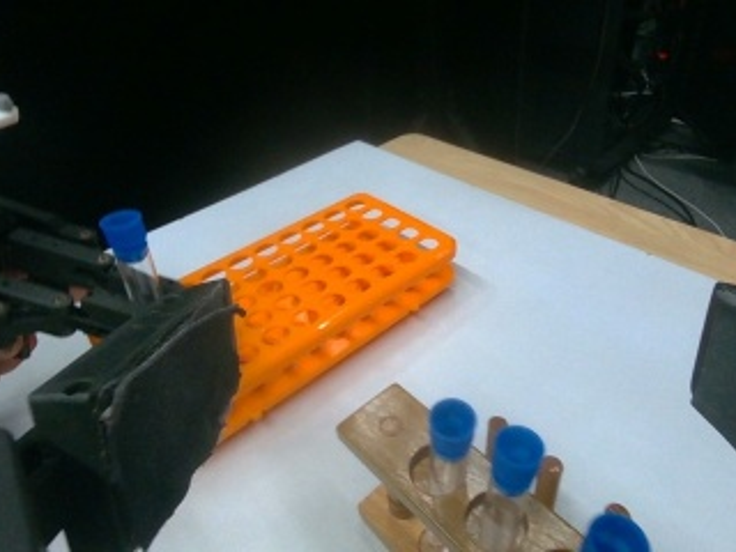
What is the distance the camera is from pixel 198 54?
1.123 meters

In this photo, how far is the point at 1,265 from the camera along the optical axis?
26.1 cm

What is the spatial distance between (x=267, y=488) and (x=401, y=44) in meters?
1.515

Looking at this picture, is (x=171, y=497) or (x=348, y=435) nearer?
(x=171, y=497)

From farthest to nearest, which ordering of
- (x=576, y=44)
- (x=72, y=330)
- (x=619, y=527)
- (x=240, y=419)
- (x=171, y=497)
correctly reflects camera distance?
(x=576, y=44) → (x=240, y=419) → (x=72, y=330) → (x=619, y=527) → (x=171, y=497)

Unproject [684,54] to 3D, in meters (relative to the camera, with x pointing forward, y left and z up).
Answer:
(1.724, -1.162, 0.817)

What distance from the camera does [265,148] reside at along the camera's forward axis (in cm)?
135.5

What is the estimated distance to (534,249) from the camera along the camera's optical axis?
1.433ft

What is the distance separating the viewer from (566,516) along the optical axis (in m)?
0.254

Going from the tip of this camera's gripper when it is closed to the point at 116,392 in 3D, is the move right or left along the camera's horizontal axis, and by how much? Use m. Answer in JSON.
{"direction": "left", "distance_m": 0.049}

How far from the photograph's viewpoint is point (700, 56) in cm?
163.9

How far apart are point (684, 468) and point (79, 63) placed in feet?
3.663

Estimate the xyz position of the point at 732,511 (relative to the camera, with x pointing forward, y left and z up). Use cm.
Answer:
(24.1, -18.9, -12.3)

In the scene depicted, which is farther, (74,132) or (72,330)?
(74,132)

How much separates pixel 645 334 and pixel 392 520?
22.2 cm

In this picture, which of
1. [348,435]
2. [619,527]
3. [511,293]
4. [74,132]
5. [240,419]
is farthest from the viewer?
[74,132]

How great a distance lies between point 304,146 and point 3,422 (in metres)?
1.188

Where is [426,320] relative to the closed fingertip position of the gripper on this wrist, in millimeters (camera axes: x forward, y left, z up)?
(273, -27, -28)

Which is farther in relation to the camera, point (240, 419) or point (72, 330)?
point (240, 419)

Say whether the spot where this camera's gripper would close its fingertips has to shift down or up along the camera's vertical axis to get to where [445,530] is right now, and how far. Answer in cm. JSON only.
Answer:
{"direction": "down", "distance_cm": 8.5}

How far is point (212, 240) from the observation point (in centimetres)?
51.6

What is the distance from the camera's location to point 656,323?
349 millimetres

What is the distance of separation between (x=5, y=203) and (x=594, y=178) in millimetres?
1707

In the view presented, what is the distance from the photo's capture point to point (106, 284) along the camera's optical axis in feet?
0.851

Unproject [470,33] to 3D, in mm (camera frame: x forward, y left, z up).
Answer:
(1450, -305, 718)

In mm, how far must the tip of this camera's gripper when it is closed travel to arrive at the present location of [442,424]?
70

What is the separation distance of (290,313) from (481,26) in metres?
1.362
